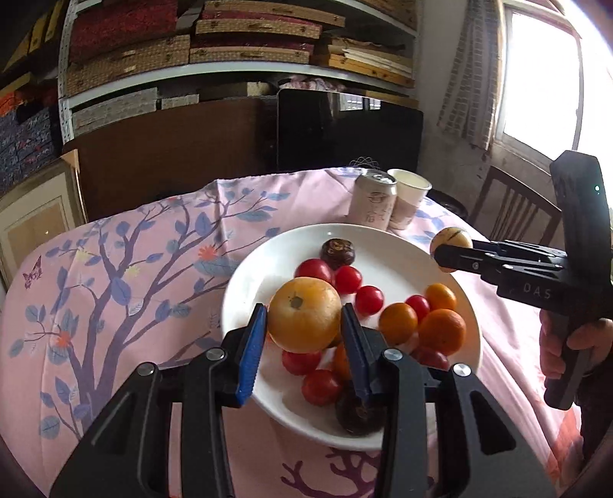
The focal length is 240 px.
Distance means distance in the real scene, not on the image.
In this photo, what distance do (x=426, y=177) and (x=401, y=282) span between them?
142.7 centimetres

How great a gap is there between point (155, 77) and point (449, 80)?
5.068 feet

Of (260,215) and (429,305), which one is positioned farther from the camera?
(260,215)

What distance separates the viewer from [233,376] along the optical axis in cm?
7.0

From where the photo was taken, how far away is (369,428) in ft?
0.398

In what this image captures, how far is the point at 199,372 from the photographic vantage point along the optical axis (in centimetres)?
6.4

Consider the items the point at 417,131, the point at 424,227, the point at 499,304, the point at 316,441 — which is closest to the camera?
the point at 316,441

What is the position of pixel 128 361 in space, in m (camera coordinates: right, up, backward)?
(-0.162, -0.101, -0.157)

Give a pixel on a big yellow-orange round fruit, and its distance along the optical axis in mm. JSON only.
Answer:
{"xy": [305, 322], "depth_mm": 109}

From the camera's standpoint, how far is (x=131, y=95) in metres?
0.582

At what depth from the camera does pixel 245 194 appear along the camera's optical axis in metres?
0.405

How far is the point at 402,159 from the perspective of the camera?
1.267 meters

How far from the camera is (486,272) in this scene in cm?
12.9

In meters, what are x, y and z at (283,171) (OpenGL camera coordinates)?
(-0.085, 0.355, -0.991)

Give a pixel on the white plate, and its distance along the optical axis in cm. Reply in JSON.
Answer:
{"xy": [261, 276], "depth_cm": 23.5}

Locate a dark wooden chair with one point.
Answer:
(513, 207)

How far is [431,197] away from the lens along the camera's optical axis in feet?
4.131

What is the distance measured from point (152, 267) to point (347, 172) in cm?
46.0

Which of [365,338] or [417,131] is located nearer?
[365,338]

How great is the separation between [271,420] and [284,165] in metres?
0.977
